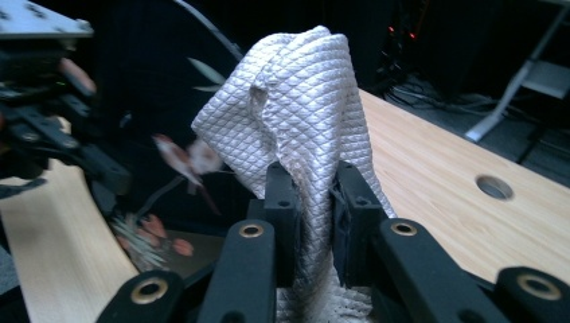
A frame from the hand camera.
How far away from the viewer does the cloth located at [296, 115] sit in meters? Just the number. 0.092
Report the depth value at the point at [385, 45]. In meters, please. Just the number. 1.704
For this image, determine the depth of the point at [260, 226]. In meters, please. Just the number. 0.070
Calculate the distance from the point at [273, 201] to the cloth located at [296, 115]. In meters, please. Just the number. 0.029
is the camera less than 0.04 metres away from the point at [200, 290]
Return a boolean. False
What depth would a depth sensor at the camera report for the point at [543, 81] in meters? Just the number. 1.507
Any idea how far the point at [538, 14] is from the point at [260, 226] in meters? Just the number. 2.046
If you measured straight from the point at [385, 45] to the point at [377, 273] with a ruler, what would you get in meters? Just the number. 1.866
